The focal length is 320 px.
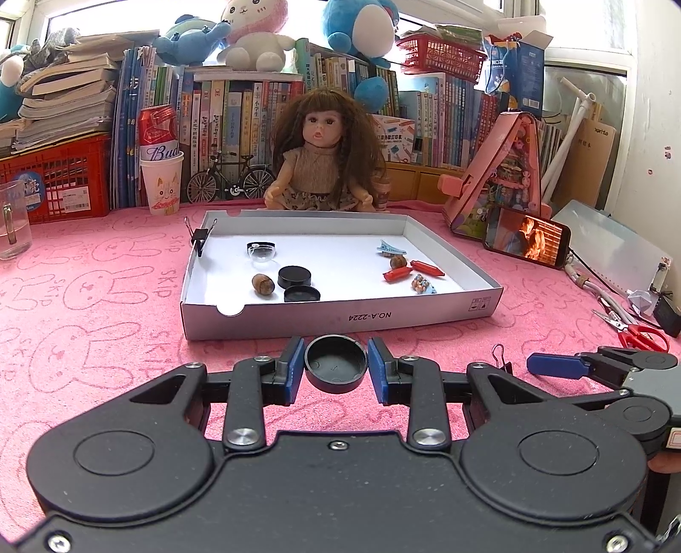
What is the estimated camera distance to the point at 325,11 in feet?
1.695

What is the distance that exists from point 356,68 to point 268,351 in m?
0.611

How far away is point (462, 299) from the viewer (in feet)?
0.930

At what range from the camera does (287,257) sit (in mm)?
375

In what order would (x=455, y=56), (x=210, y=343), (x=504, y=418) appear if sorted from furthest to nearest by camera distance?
(x=455, y=56) > (x=210, y=343) > (x=504, y=418)

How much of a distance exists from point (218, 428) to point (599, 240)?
743mm

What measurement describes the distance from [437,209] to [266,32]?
0.535 m

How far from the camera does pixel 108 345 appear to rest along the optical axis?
199 mm

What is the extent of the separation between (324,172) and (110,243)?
35.7 cm

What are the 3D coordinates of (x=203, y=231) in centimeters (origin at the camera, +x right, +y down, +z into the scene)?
(-15.0, -4.1, 32.9)

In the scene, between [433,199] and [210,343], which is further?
[433,199]

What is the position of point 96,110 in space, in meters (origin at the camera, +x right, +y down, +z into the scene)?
(-0.404, -0.263, 0.365)

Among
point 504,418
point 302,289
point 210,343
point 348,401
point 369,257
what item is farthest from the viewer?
point 369,257

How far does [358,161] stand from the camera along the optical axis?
51.2 centimetres

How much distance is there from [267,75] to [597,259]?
74.0 cm

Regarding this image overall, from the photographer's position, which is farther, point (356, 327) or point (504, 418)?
point (356, 327)

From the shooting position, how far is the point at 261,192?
57.2 centimetres

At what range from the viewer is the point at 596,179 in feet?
1.980

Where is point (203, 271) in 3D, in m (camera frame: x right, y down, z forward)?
(-0.141, 0.004, 0.311)

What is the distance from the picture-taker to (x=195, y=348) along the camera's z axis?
0.720ft

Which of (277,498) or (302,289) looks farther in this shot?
(302,289)

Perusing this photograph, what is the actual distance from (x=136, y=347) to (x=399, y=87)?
2.342ft

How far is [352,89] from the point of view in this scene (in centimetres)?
60.0
